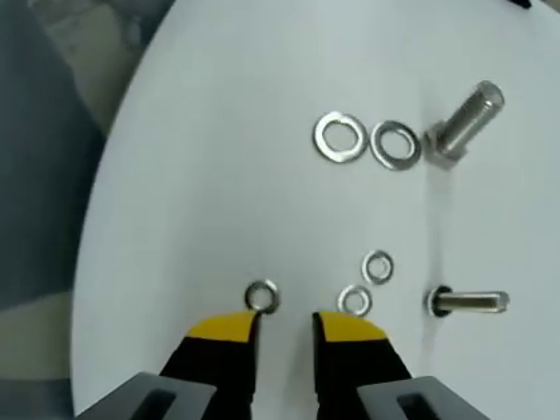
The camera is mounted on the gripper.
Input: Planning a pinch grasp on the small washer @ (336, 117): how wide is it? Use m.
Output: 0.035 metres
